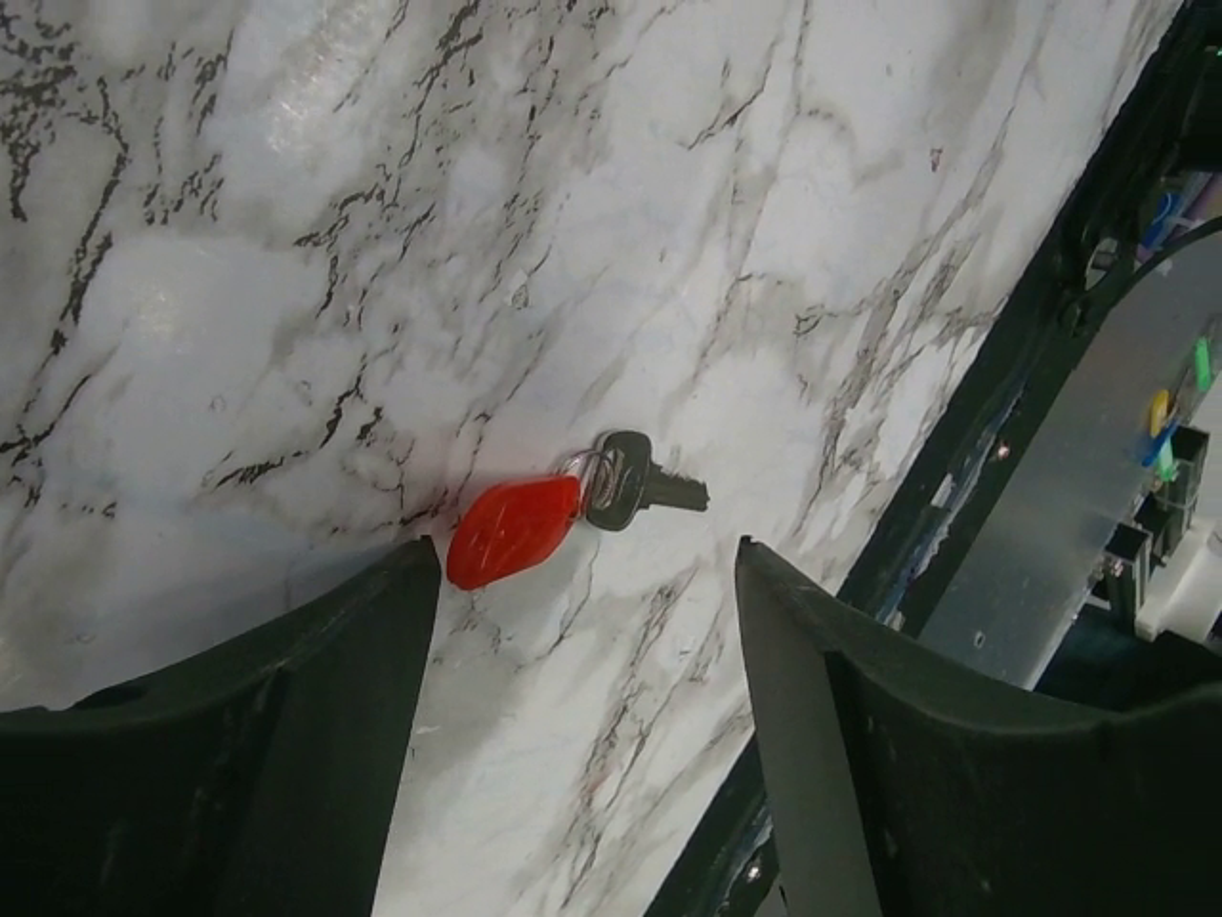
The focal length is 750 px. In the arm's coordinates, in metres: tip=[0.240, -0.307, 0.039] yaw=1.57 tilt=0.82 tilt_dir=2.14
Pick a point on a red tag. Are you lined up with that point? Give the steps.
Red tag: at (516, 524)
Spot straight below the gripper: (542, 534)
Offset right in the picture ~ -0.007 m
Offset up in the picture ~ 0.007 m
Picture right, in the arm's axes = (cos(yaw), sin(yaw)) = (cos(1.57), sin(1.57)) = (0.001, 1.000)
Picture up, in the arm's axes = (-sin(yaw), cos(yaw)) = (-1.000, 0.001)
Move = offset right * picture right + offset up * picture up = -0.007 * (0.001, 1.000) + 0.007 * (-1.000, 0.001) = (-0.007, -0.007) m
Goal = tip + move = (0.240, -0.307) + (-0.007, -0.007) = (0.233, -0.314) m
Distance to move = sqrt((-0.007)**2 + (-0.007)**2) = 0.010 m
Lined up (within 0.02 m)? 0.010 < 0.02, so yes
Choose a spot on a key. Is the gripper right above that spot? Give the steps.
Key: at (631, 486)
Spot straight below the gripper: (542, 534)
Offset right in the picture ~ 0.034 m
Offset up in the picture ~ -0.004 m
Picture right, in the arm's axes = (cos(yaw), sin(yaw)) = (cos(1.57), sin(1.57)) = (0.001, 1.000)
Picture up, in the arm's axes = (-sin(yaw), cos(yaw)) = (-1.000, 0.001)
Move = offset right * picture right + offset up * picture up = 0.034 * (0.001, 1.000) + (-0.004) * (-1.000, 0.001) = (0.004, 0.034) m
Goal = tip + move = (0.240, -0.307) + (0.004, 0.034) = (0.244, -0.273) m
Distance to move = sqrt(0.004**2 + 0.034**2) = 0.034 m
Lined up (within 0.02 m)? 0.034 >= 0.02, so no
